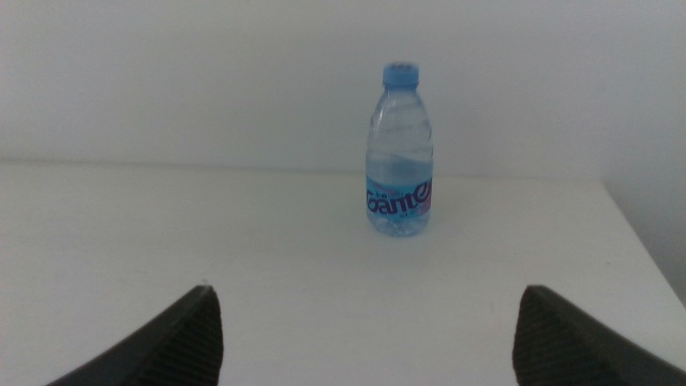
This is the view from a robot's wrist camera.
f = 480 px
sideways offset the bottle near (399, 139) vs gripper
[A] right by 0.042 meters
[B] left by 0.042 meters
[A] right by 0.042 meters
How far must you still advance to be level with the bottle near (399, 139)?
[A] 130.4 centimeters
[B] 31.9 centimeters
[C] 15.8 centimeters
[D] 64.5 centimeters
[B] 31.9 centimeters
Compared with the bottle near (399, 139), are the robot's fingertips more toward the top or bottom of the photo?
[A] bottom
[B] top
[A] bottom
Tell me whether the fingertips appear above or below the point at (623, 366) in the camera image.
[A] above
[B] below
[A] above
